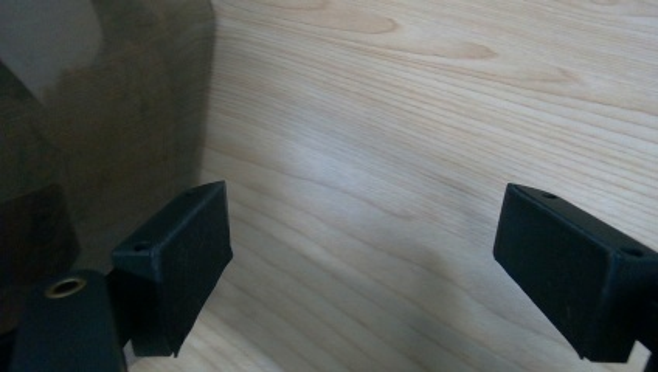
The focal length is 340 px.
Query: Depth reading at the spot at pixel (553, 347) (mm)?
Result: 109 millimetres
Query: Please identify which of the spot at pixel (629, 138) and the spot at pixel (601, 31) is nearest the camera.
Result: The spot at pixel (629, 138)
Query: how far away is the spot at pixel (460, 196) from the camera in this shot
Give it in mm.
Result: 133 millimetres
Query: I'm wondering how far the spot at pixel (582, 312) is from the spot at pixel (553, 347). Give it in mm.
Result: 54 millimetres
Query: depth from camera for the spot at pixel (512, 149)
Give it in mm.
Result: 139 millimetres
